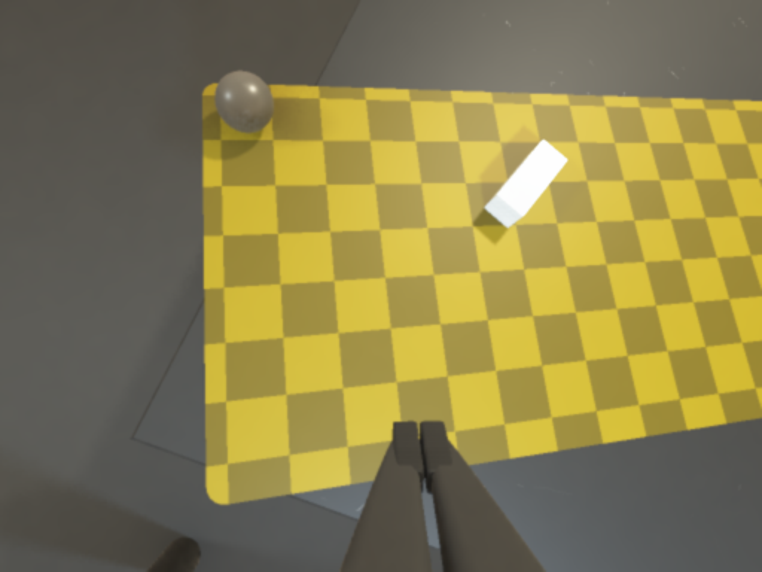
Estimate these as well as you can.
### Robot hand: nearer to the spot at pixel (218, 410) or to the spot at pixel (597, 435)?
The spot at pixel (218, 410)

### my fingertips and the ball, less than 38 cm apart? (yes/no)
Yes

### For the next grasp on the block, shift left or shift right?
Right

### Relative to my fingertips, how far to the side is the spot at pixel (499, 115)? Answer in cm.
9.3 cm right

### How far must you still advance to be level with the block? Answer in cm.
22.1 cm

